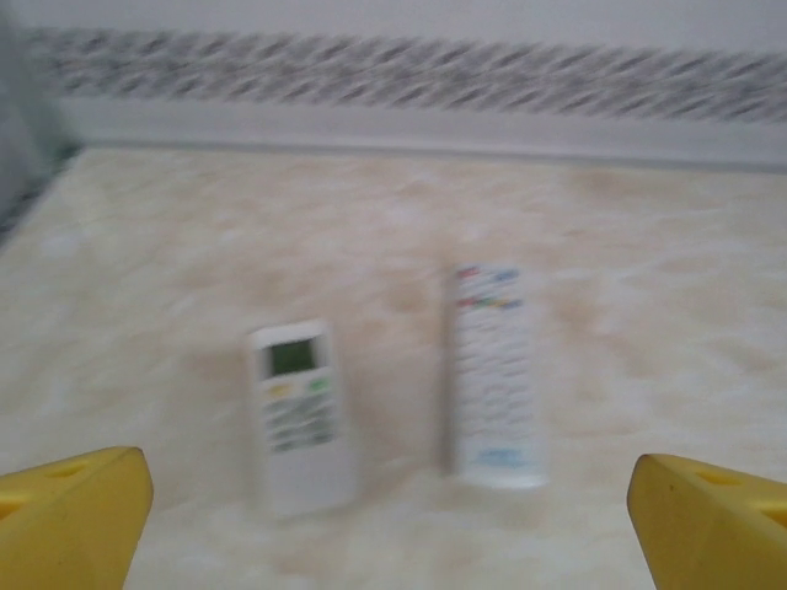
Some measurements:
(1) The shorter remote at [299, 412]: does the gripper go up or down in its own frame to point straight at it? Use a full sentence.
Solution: To aim directly at the shorter remote at [299, 412], the end effector must shift, in its own frame, down.
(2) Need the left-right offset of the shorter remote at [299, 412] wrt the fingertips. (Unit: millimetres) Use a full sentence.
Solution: Measured sideways from the fingers, the position of the shorter remote at [299, 412] is 56 millimeters left.
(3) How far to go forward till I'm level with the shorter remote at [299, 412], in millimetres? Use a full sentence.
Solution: Ignoring sideways offset, the shorter remote at [299, 412] is ahead of the fingertips along the approach axis by 171 millimeters.
